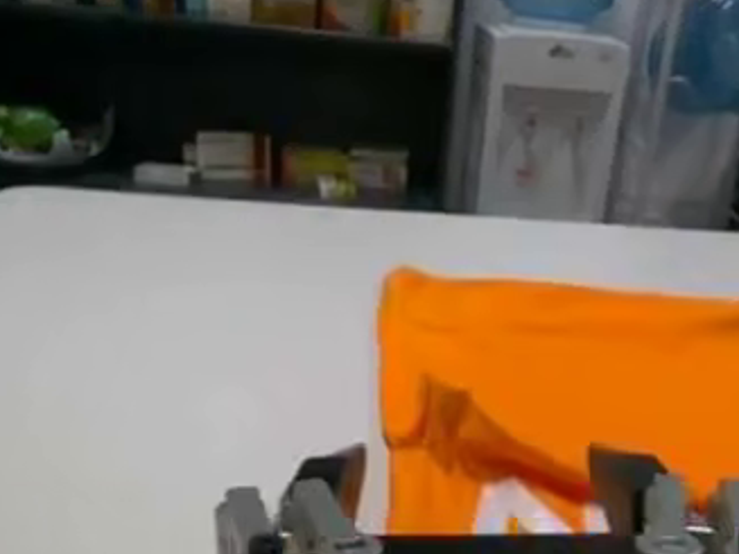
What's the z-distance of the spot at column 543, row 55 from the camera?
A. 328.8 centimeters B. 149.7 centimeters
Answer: B. 149.7 centimeters
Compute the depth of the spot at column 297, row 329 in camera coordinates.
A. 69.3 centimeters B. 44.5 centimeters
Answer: B. 44.5 centimeters
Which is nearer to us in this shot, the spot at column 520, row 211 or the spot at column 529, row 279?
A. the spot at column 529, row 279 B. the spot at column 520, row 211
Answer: A. the spot at column 529, row 279
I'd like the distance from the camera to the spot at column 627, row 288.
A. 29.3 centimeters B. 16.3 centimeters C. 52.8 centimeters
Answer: C. 52.8 centimeters
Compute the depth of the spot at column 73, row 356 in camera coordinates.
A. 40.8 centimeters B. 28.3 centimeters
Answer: A. 40.8 centimeters
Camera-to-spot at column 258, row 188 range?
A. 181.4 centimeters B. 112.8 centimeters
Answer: A. 181.4 centimeters
